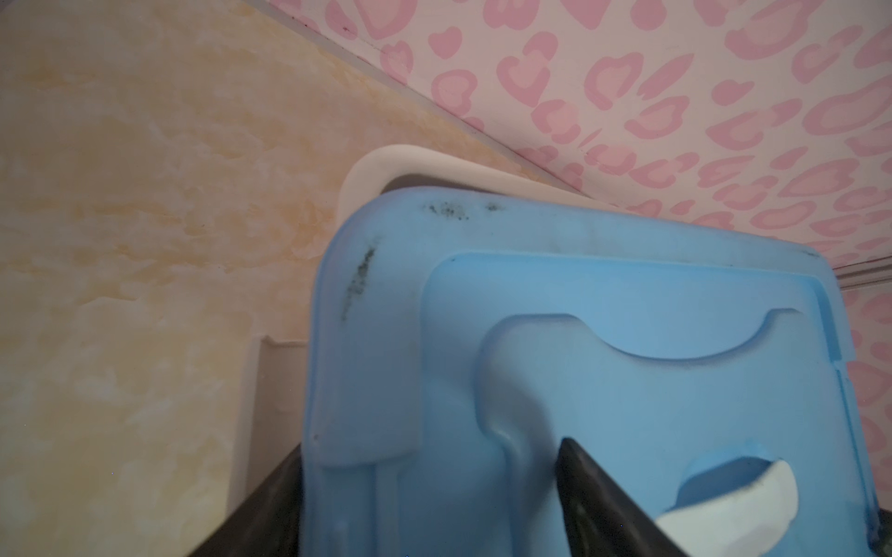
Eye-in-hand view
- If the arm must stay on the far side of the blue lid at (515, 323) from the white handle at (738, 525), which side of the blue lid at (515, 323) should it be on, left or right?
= left
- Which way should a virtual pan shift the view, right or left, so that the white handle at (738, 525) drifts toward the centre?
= right
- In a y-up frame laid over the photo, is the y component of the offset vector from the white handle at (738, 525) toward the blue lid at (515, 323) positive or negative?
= positive
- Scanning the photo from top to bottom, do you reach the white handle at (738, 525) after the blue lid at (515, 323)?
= yes
